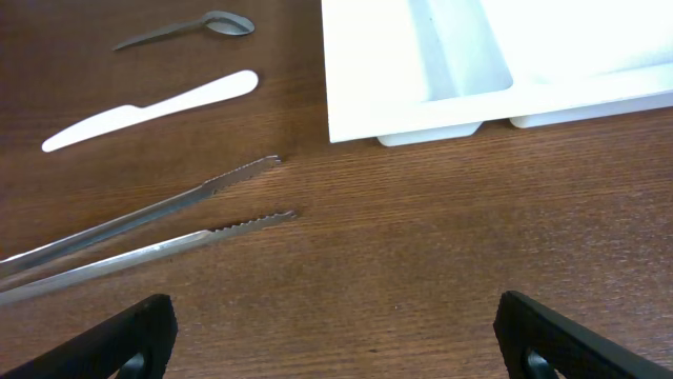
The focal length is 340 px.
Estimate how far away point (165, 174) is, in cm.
23.1
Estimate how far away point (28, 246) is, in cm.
22.3
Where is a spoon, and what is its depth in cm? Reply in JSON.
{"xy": [229, 24], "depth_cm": 28.8}
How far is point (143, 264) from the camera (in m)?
0.202
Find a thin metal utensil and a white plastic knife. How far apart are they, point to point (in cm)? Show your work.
Thin metal utensil: at (202, 237), depth ≈ 20.3 cm
White plastic knife: at (237, 84), depth ≈ 25.5 cm
Offset in the image plane ≈ 10.7 cm
Depth offset = 25.5 - 20.3 = 5.2 cm
Distance = √(offset in the image plane² + depth offset²) = √(10.7² + 5.2²) = 11.9 cm
